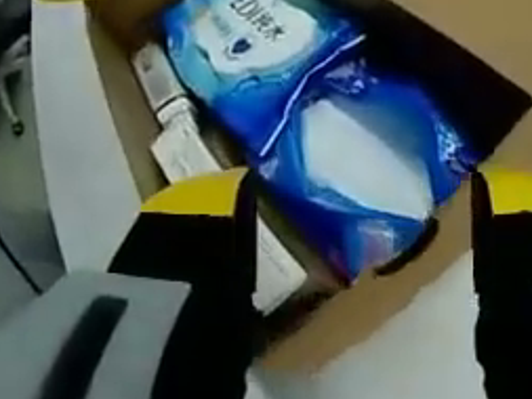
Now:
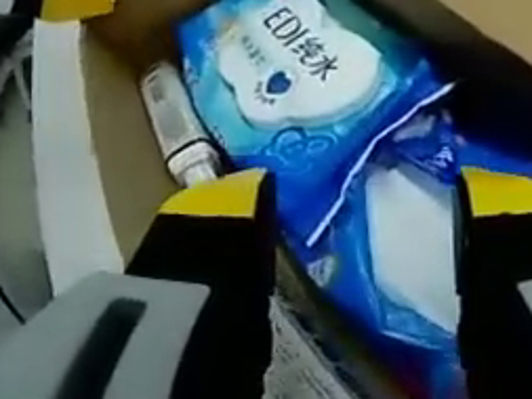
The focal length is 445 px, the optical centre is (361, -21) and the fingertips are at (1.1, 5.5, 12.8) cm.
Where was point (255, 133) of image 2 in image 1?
[223, 82]
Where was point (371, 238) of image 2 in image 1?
[304, 143]
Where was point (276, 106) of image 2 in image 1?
[239, 61]
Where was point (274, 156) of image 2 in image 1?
[237, 97]
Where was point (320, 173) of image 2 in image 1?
[269, 105]
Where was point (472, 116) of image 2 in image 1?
[380, 59]
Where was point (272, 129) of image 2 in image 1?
[236, 78]
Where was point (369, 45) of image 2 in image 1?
[308, 15]
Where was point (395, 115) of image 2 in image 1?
[322, 59]
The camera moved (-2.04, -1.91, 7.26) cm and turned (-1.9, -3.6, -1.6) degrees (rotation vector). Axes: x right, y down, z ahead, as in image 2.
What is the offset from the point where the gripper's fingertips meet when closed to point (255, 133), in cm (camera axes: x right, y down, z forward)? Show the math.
Same point in image 1: (223, 82)
Lens distortion: large, but it has little effect on this depth
Without the rotation = (223, 82) rotated by (1.9, 3.6, 1.6) degrees = (251, 62)
Disparity in y = 62 − 133 = -71 px
Pixels from centre = 62 − (-21) = 83 px
Depth = (focal length × move down − pixels from centre × move ahead) ÷ disparity = (445 × (-1.91) − 83 × 7.26) ÷ (-71) = (-849.95 − 602.58) ÷ (-71) = -1452.53 ÷ (-71) = 20.5 cm
Right of the camera ≈ -5.2 cm
Down from the camera ≈ 7.5 cm
From the fingertips = (right, down, depth) − fingertips = (-5.2, 7.5, 20.5) − (1.1, 5.5, 12.8) = (-6.3, 2.0, 7.7) cm
Between the fingers? no
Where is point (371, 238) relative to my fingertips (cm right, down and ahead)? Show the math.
Same point in image 1: (304, 143)
Lens distortion: too large to triangulate
Depth ≈ 14.0 cm
Right of the camera ≈ 0.3 cm
Down from the camera ≈ 9.3 cm
From the fingertips = (right, down, depth) − fingertips = (0.3, 9.3, 14.0) − (1.1, 5.5, 12.8) = (-0.8, 3.8, 1.2) cm
Between the fingers? no
